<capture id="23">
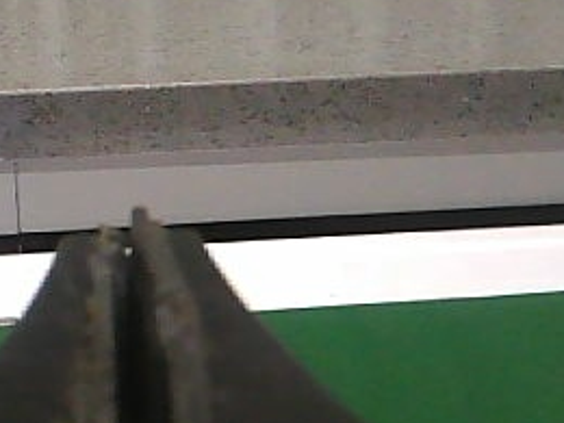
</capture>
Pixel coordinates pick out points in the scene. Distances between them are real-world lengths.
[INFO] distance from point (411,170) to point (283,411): 53.7 centimetres
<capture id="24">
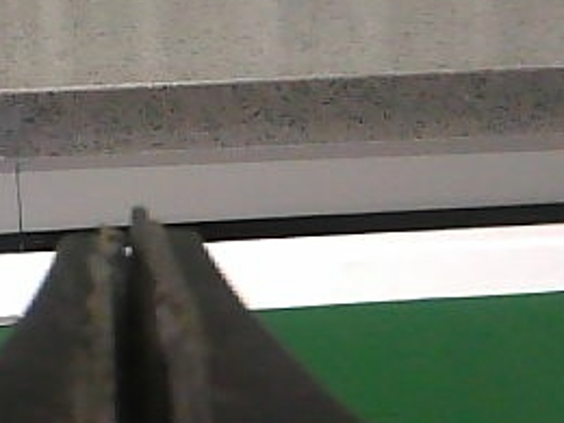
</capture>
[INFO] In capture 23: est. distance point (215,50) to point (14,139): 13.1 centimetres
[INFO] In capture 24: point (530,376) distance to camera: 38.0 centimetres
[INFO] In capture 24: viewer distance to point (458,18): 67.7 centimetres
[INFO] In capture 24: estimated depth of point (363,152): 60.2 centimetres
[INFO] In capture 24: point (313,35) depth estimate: 64.3 centimetres
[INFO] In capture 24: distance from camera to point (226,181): 59.9 centimetres
